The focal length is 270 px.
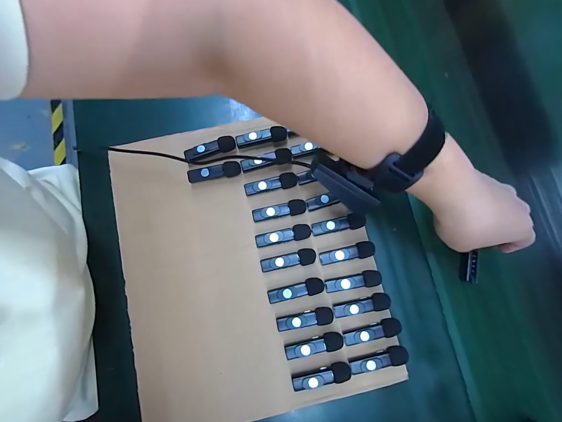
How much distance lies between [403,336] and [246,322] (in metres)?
0.18

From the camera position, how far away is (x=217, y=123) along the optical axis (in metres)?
0.35

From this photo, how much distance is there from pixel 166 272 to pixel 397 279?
0.919ft

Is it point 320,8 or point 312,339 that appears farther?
point 312,339

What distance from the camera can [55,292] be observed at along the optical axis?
220 millimetres

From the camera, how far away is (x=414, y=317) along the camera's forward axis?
12.39 inches

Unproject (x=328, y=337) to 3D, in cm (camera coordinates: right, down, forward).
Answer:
(5.4, 14.3, 30.0)

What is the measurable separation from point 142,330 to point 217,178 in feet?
0.65

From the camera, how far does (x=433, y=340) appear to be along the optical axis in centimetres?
31.8

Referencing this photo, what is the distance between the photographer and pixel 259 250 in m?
0.32

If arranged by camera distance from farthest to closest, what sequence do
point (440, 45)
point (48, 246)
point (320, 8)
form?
point (440, 45)
point (48, 246)
point (320, 8)

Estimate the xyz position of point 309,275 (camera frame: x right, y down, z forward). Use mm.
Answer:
(33, 77, 314)

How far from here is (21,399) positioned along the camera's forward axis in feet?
0.61

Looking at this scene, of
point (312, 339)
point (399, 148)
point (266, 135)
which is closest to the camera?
point (399, 148)

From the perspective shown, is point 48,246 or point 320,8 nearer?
point 320,8

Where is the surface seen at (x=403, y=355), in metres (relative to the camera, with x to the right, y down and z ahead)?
(0.135, 0.160, 0.293)

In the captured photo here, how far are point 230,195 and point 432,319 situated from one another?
29.4 cm

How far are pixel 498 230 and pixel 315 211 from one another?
7.10 inches

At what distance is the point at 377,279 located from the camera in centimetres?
30.8

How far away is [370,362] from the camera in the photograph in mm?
290

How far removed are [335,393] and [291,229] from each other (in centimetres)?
18.9

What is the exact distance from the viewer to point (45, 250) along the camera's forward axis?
20.5 centimetres

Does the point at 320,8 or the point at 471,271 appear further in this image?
the point at 471,271
